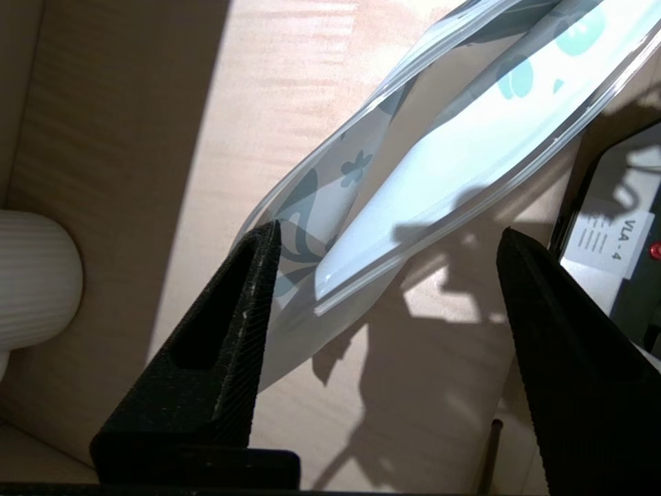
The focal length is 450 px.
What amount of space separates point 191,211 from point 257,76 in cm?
9.2

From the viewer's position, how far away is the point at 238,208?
0.272m

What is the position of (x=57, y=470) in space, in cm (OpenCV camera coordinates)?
(-18.3, 14.9, 30.2)

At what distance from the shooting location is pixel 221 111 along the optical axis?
10.86 inches

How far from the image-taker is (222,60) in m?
0.275

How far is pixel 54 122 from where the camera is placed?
319 millimetres

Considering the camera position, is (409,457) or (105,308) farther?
(105,308)

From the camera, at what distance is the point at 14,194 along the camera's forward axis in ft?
1.087

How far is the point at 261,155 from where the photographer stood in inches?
10.50

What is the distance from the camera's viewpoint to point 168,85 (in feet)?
0.947

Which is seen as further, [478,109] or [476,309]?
[476,309]

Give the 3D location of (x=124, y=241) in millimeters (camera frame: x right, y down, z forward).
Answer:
(-137, -4, 301)

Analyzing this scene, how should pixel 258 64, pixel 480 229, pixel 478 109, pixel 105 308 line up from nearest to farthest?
pixel 478 109, pixel 480 229, pixel 258 64, pixel 105 308

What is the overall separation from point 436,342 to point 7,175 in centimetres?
32.2

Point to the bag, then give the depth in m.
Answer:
(463, 138), 0.129 m

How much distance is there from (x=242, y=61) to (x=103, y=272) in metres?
0.167

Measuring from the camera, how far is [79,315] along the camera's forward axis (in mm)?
314

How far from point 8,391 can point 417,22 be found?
1.228ft
